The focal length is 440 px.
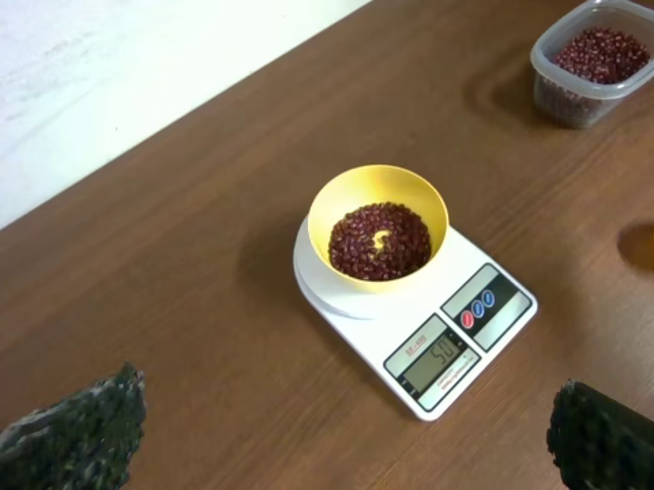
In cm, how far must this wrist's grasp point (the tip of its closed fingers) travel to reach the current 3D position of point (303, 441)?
31.0

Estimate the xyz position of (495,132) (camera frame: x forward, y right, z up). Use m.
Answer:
(0.520, 0.203, 0.135)

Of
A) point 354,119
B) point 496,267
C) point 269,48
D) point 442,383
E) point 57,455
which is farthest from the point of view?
point 269,48

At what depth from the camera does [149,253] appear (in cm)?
49.2

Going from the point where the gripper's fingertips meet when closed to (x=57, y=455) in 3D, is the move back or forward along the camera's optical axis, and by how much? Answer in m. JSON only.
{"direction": "back", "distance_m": 0.023}

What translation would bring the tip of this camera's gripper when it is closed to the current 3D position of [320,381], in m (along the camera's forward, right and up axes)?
(0.302, -0.010, -0.089)

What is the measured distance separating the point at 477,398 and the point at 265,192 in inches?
12.33

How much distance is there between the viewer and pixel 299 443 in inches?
14.71

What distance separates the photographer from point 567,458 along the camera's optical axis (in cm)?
9.1

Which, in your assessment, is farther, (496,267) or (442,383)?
(496,267)

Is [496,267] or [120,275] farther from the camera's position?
[120,275]

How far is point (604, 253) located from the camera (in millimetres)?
423

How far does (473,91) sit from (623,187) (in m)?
0.215

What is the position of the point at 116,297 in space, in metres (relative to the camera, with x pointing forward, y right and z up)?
(0.470, -0.217, -0.054)

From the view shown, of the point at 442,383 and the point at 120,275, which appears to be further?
the point at 120,275

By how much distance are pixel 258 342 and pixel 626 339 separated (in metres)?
0.338

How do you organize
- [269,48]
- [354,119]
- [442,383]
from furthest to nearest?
1. [269,48]
2. [354,119]
3. [442,383]

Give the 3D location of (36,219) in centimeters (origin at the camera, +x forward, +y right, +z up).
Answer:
(53.7, -34.0, 3.0)

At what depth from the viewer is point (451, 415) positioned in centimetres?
36.8

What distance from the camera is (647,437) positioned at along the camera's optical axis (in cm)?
6.7

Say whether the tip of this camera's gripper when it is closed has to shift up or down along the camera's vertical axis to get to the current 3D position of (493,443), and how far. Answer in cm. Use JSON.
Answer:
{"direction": "down", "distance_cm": 12.9}

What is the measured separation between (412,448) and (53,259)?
0.427 m

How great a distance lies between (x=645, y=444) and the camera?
0.067m

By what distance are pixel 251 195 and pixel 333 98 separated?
0.585 feet

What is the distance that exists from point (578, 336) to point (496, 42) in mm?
428

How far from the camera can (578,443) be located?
86 mm

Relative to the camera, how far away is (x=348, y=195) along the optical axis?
0.418 m
